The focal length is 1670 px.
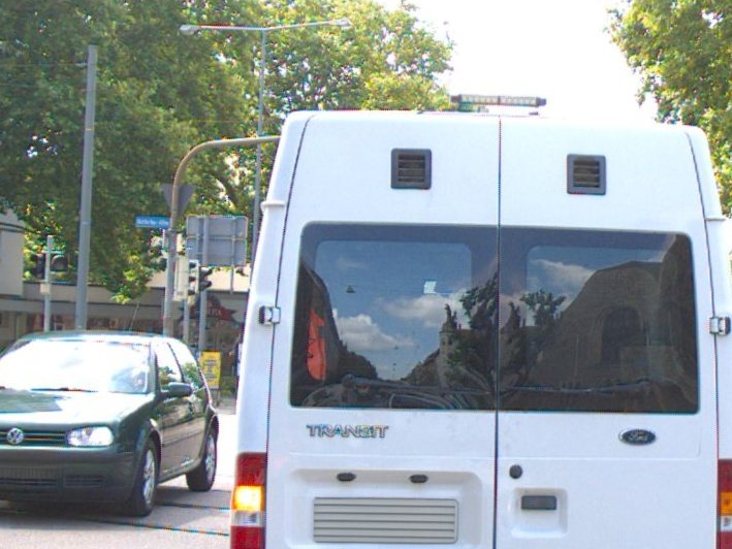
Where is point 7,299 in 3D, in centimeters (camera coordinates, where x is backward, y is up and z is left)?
(-8100, -119, 1667)

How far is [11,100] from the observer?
1946 inches

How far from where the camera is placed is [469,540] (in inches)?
231

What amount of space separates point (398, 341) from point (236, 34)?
154 ft

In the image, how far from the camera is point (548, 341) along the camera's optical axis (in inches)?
331

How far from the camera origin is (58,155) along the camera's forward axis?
54.0 meters

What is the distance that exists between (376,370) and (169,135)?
42575 mm

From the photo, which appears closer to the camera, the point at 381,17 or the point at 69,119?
the point at 69,119

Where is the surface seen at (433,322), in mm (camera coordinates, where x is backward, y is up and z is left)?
(-8351, -229, -338)

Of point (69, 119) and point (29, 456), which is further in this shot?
point (69, 119)

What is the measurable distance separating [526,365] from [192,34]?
41.5 meters

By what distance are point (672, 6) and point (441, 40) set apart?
161ft

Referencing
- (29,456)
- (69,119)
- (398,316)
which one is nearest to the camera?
(398,316)

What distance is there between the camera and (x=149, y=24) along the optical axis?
2152 inches

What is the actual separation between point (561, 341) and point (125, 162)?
4382 centimetres

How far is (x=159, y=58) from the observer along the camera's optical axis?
57.3m

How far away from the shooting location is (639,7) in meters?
32.2

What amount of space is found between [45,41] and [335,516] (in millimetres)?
54969

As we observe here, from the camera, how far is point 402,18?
2978 inches

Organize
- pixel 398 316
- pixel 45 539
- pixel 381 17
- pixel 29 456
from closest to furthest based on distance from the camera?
pixel 398 316
pixel 45 539
pixel 29 456
pixel 381 17

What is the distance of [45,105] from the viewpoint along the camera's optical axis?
47.8 metres

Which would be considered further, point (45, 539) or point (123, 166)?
point (123, 166)

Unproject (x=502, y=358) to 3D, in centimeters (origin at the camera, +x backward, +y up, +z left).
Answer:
(-843, -41, -69)
